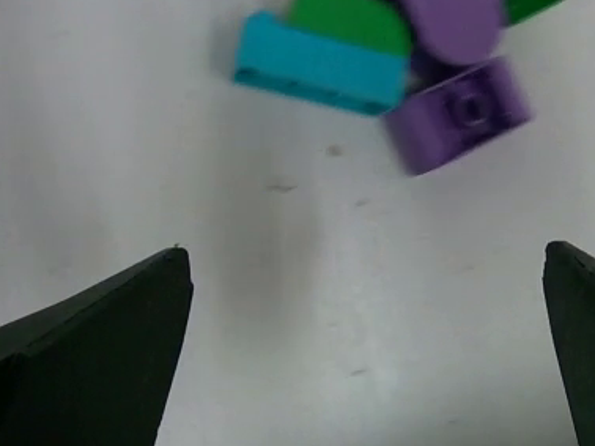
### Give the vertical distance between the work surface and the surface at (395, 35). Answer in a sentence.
Measured up from the work surface, the surface at (395, 35) is at 0.032 m.

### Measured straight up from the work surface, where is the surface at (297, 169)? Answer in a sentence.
Relative to the work surface, the height of the surface at (297, 169) is 0.000 m.

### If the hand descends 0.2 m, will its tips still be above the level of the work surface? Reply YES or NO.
NO

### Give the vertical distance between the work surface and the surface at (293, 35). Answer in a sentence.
Measured up from the work surface, the surface at (293, 35) is at 0.031 m.

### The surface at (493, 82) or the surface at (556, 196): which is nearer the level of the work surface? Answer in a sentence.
Of the surface at (493, 82) and the surface at (556, 196), the surface at (556, 196) is lower.

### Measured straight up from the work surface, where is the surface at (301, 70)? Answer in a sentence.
Measured up from the work surface, the surface at (301, 70) is at 0.031 m.

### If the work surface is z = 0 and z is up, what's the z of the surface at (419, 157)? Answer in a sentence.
The surface at (419, 157) is 0.015 m above the work surface.

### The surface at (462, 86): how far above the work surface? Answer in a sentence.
Measured up from the work surface, the surface at (462, 86) is at 0.018 m.

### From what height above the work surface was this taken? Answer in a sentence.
The camera is 0.256 m above the work surface.

